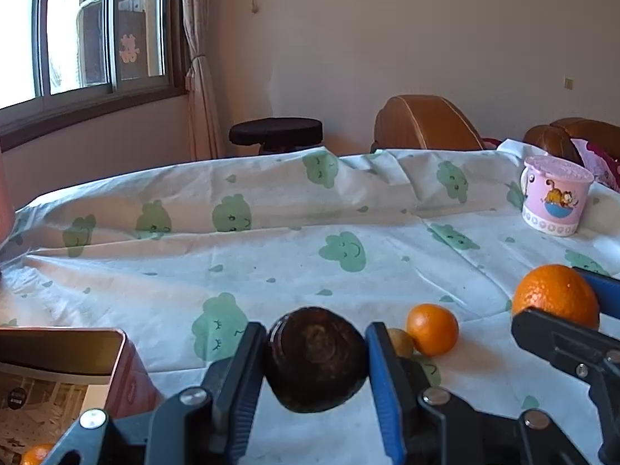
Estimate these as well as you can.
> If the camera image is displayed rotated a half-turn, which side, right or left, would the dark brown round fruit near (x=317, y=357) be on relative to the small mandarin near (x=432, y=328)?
right
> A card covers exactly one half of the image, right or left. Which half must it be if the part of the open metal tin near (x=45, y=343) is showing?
right
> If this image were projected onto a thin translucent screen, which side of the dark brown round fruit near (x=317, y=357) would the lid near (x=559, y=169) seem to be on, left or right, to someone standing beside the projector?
right
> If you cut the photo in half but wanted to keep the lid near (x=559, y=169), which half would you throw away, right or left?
left
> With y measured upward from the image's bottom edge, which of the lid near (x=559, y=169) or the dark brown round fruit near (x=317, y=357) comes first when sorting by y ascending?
the dark brown round fruit
